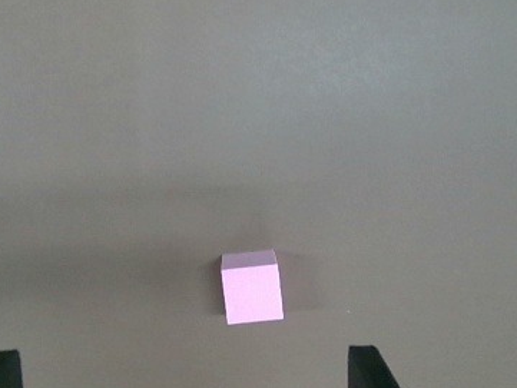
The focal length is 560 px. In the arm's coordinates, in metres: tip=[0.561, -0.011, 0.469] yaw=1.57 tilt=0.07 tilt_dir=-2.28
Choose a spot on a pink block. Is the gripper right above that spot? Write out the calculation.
Pink block: at (251, 287)
Going straight down, the gripper lands at: (232, 179)
Offset right in the image ≈ 0.019 m
Offset up in the image ≈ -0.109 m
Image right, in the arm's axes = (cos(yaw), sin(yaw)) = (cos(1.57), sin(1.57)) = (0.001, 1.000)
Image up, in the arm's axes = (-sin(yaw), cos(yaw)) = (-1.000, 0.001)
Move = offset right × image right + offset up × image up = 0.019 × (0.001, 1.000) + (-0.109) × (-1.000, 0.001) = (0.109, 0.019) m
Goal = tip + move = (0.561, -0.011) + (0.109, 0.019) = (0.670, 0.008) m
Distance to move = √(0.109² + 0.019²) = 0.111 m
Lined up (within 0.02 m)? 0.111 ≥ 0.02, so no
